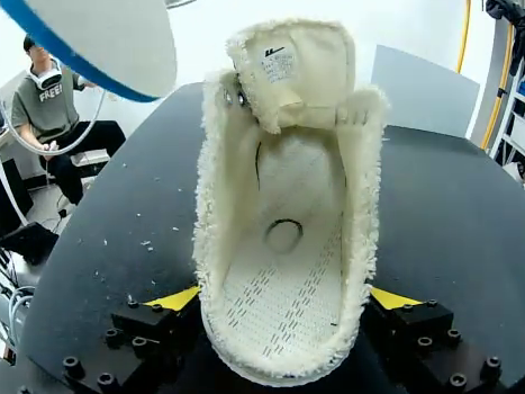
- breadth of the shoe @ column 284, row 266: 8 cm
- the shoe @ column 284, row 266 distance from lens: 13 cm
